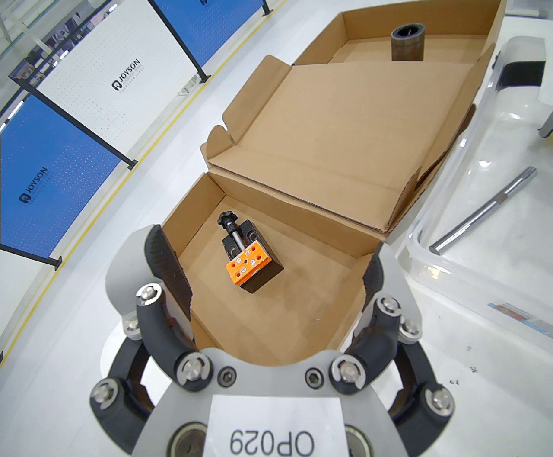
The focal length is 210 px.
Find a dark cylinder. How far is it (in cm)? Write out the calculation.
Pixel: (406, 42)
Endpoints: (391, 42), (424, 42)
Apparent span = 424 − 391 = 33 px
True span ≈ 5.1 cm
Distance from the camera = focal length × true span ÷ apparent span = 210 × 5.1 ÷ 33 = 32.5 cm
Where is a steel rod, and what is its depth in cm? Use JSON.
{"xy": [484, 212], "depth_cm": 20.9}
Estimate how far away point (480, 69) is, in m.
0.191
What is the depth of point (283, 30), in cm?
227.3
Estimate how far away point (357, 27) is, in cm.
44.4
